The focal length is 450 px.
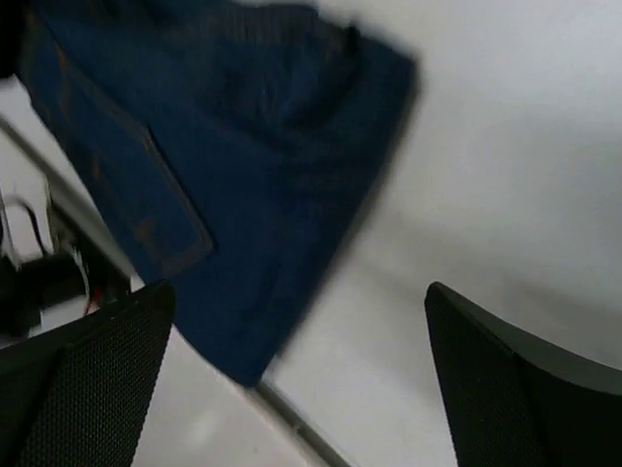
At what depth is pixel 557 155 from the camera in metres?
0.157

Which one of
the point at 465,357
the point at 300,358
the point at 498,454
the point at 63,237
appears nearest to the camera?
the point at 498,454

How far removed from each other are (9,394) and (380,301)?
18.4cm

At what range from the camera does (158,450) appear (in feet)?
1.870

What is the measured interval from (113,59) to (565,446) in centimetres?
26.6

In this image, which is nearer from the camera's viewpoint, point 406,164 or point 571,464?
point 571,464

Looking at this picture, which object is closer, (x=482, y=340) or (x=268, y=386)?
(x=482, y=340)

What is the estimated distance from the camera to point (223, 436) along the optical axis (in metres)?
0.414

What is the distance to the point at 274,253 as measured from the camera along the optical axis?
23.5cm

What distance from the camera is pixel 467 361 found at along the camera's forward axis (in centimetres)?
10.8

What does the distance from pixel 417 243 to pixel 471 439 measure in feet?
0.364

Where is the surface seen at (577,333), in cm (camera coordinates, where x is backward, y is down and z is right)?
(-17.0, 3.8, 10.2)

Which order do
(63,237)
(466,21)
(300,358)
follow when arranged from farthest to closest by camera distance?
(63,237) > (300,358) > (466,21)

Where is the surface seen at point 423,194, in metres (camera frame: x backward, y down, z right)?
(-0.197, -0.017, 0.049)

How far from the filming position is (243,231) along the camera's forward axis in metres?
0.244

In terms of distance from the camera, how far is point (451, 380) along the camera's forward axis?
0.122 meters

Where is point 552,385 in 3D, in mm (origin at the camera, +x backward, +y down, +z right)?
(-69, 24, 38)

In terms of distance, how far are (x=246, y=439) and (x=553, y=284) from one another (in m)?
0.301

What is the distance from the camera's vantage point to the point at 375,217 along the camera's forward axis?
21.9cm

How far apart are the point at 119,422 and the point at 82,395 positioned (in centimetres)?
2.2

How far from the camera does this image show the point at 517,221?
0.173m

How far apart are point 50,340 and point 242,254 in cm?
16.1
